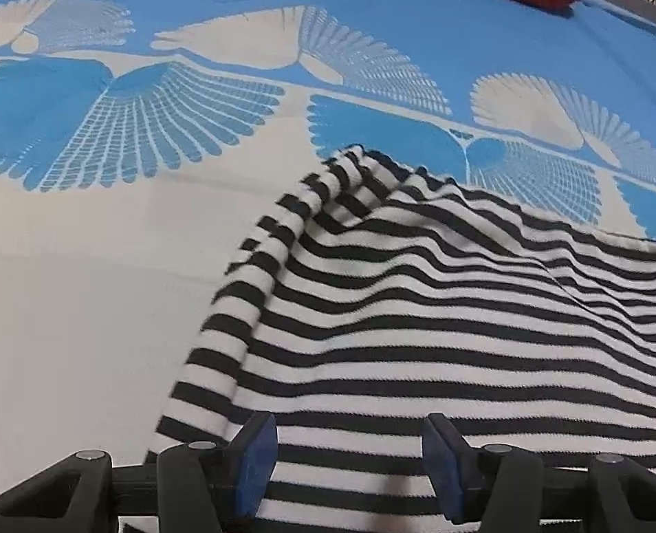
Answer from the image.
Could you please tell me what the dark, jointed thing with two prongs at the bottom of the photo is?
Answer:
A gripper
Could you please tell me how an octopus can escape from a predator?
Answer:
An octopus can squirt a cloud of ink to hide itself while it swims away.
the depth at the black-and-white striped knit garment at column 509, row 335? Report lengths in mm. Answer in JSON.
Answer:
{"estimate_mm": 228}
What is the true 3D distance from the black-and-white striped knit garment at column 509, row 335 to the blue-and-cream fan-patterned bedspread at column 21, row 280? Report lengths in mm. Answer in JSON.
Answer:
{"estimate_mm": 267}
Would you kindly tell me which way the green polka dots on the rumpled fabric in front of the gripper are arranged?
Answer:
The rumpled fabric has no green polka dots; it has black and white stripes.
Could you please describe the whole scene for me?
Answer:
A black-and-white striped piece of fabric lies slightly rumpled on a cloth printed with blue and cream fan shapes. The two jaws of a dark gripper reach in from the bottom edge, and a small part of something red shows at the top.
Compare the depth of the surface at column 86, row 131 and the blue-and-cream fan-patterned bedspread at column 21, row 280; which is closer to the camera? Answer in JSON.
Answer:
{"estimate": "blue-and-cream fan-patterned bedspread at column 21, row 280"}
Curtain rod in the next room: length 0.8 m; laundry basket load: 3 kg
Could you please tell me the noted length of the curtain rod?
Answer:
0.8 m
